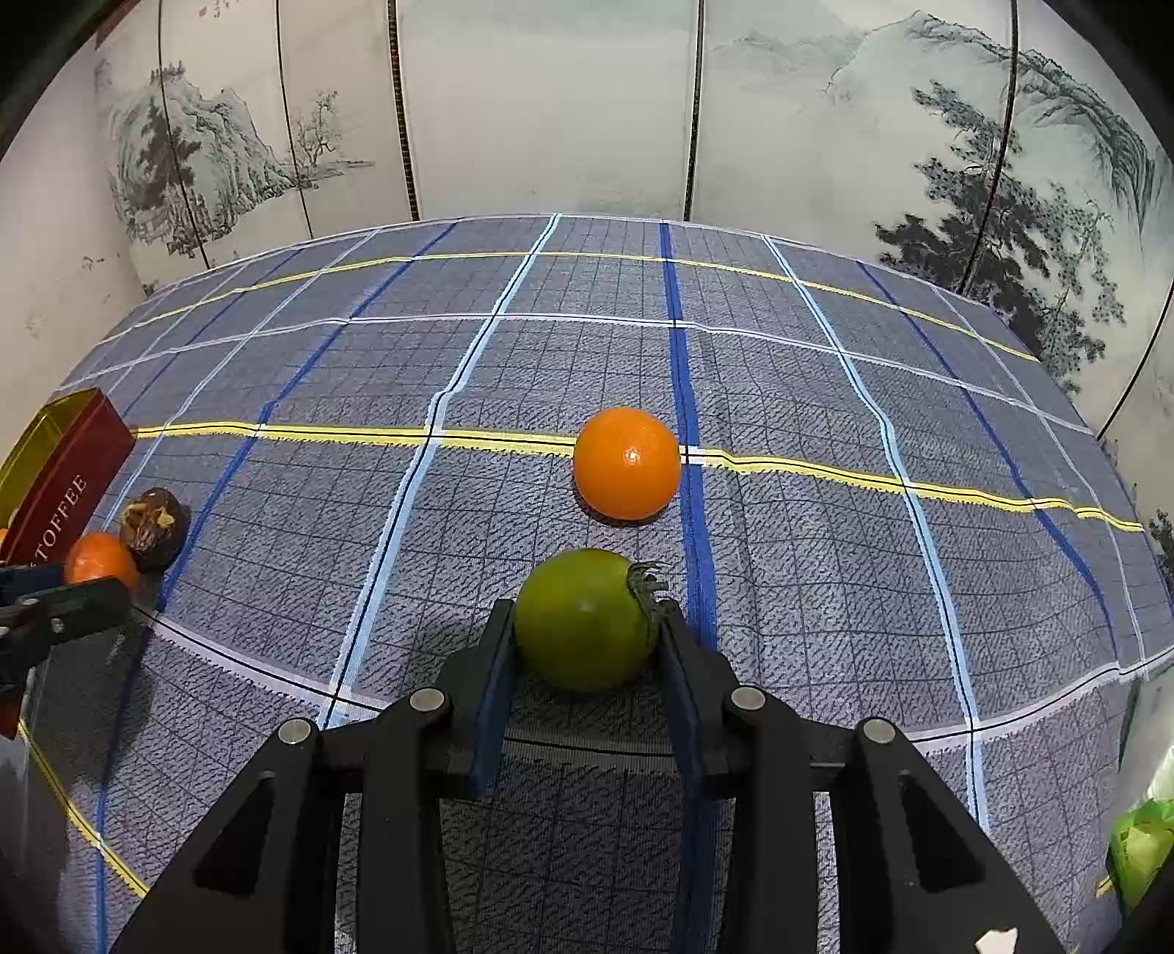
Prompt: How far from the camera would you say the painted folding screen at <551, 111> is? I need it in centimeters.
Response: 52.3 centimeters

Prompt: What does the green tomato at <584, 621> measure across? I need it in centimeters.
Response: 3.4 centimeters

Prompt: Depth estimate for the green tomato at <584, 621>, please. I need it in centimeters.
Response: 9.6 centimeters

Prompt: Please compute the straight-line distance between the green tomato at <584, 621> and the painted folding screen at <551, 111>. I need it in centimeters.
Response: 77.5 centimeters

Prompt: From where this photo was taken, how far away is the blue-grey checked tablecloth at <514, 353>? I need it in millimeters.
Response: 217 millimeters

